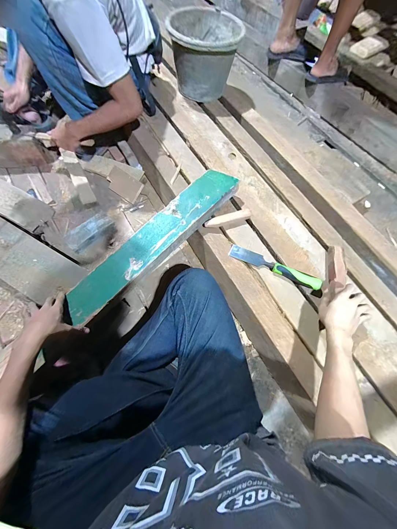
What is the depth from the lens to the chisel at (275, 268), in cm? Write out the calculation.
Opposite edges: (229, 249), (321, 287)
Physical size across the line of sight ≈ 27.6 cm
Apparent size = √((321 - 229)² + (287 - 249)²) = 100 px
Focal length ≈ 220 px
Distance = focal length · physical size / apparent size = 220 · 27.6 / 100 = 60.7 cm
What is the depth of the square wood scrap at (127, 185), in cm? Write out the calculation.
Opposite edges: (108, 174), (139, 195)
Physical size across the line of sight ≈ 14.2 cm
Apparent size = √((139 - 108)² + (195 - 174)²) = 37 px
Distance = focal length · physical size / apparent size = 220 · 14.2 / 37 = 84.4 cm
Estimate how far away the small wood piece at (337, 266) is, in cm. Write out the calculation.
Opposite edges: (336, 246), (337, 286)
Physical size across the line of sight ≈ 11.6 cm
Apparent size = √((337 - 336)² + (286 - 246)²) = 40 px
Distance = focal length · physical size / apparent size = 220 · 11.6 / 40 = 63.8 cm
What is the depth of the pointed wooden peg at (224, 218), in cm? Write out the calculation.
Opposite edges: (203, 226), (250, 213)
Physical size across the line of sight ≈ 15.2 cm
Apparent size = √((250 - 203)² + (226 - 213)²) = 49 px
Distance = focal length · physical size / apparent size = 220 · 15.2 / 49 = 68.2 cm
